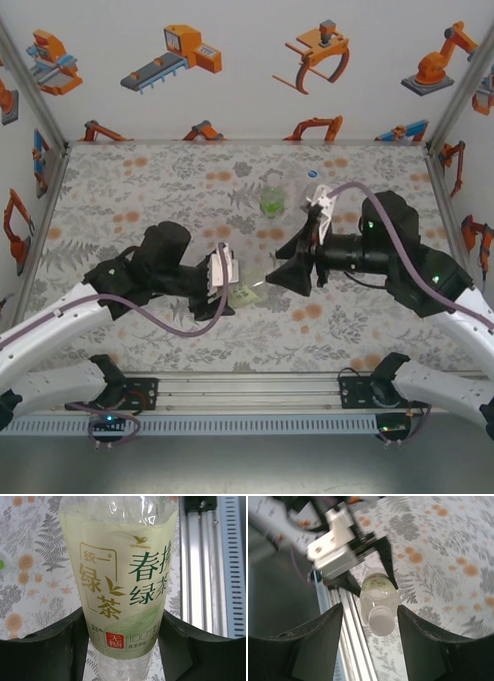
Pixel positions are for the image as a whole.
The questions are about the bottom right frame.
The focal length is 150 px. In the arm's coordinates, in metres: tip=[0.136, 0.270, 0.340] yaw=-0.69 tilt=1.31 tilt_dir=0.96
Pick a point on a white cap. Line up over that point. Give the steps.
White cap: pixel (380, 622)
Going straight down, the gripper lands at: (376, 613)
Offset right in the picture ≈ 0.003 m
Offset up in the picture ≈ -0.009 m
Picture right, in the arm's axes = (cos(yaw), sin(yaw)) = (cos(-0.69), sin(-0.69)) = (0.771, -0.637)
Picture up, in the arm's axes = (-sin(yaw), cos(yaw)) = (0.637, 0.771)
Move = offset right * picture right + offset up * picture up = 0.003 * (0.771, -0.637) + (-0.009) * (0.637, 0.771) = (-0.003, -0.009) m
New position = tip + move = (0.136, 0.270) + (-0.003, -0.009) = (0.133, 0.261) m
Length of the move = sqrt((-0.003)^2 + (-0.009)^2) = 0.009 m
Lined up to begin with (within 0.02 m)? 0.009 < 0.02, so yes
